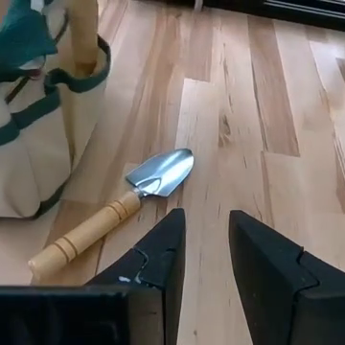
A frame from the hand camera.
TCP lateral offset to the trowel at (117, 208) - 5.9cm to the left.
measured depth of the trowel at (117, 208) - 24.5cm.
